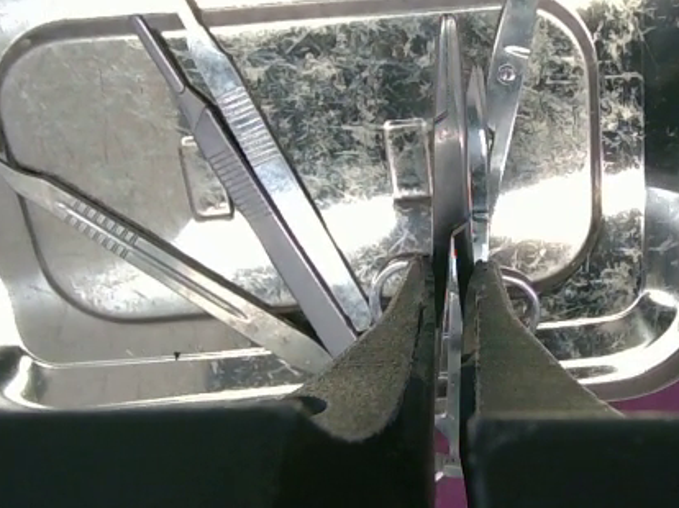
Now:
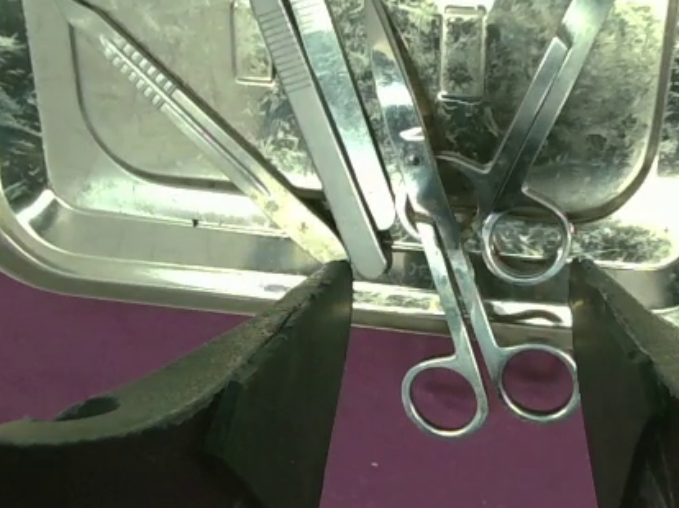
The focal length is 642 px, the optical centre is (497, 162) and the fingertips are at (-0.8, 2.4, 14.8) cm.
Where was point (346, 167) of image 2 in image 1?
[317, 280]
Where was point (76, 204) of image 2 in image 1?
[53, 361]
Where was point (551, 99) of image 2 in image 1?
[486, 183]
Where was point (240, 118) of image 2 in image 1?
[206, 253]
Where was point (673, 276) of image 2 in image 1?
[633, 321]
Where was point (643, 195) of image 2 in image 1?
[596, 255]
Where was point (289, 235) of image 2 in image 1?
[272, 351]
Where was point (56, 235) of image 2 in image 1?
[39, 394]
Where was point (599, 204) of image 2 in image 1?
[557, 269]
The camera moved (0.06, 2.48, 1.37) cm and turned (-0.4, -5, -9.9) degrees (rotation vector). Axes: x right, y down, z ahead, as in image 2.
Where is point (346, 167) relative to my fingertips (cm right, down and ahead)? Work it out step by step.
Match in image 1: (317, 280)
Lens distortion: small
Without the rotation = (317, 280) rotated by (0.4, 5, 9.9) degrees = (359, 246)
Parallax in y = 246 - 167 = 79 px
Pixels from centre = 246 - 162 = 84 px
Depth = (focal length * move down - pixels from centre * move ahead) / parallax = (642 * 2.48 - 84 * 1.37) / 79 = (1592.16 - 115.08) / 79 = 1477.08 / 79 = 18.7 cm
Right of the camera = (x - centre x) * depth / focal length = (346 - 497) * 18.7 / 642 = -4.4 cm
Down from the camera = (y - centre y) * depth / focal length = (167 - 162) * 18.7 / 642 = 0.1 cm
Offset = (right, down, depth) - fingertips = (-4.4, 0.1, 18.7) - (-0.8, 2.4, 14.8) = (-3.6, -2.3, 3.9) cm
Would the fingertips close on that exact spot? no
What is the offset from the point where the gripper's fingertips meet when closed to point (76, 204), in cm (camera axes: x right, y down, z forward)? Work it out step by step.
Match in image 1: (53, 361)
Lens distortion: small
Without the rotation = (53, 361) rotated by (0.4, 5, 9.9) degrees = (107, 275)
Parallax in y = 275 - 204 = 71 px
Pixels from centre = 275 - 162 = 113 px
Depth = (focal length * move down - pixels from centre * move ahead) / parallax = (642 * 2.48 - 113 * 1.37) / 71 = (1592.16 - 154.81) / 71 = 1437.35 / 71 = 20.2 cm
Right of the camera ≈ -13.4 cm
Down from the camera ≈ 1.3 cm
Offset = (right, down, depth) - fingertips = (-13.4, 1.3, 20.2) - (-0.8, 2.4, 14.8) = (-12.6, -1.1, 5.4) cm
Would the fingertips close on that exact spot? no
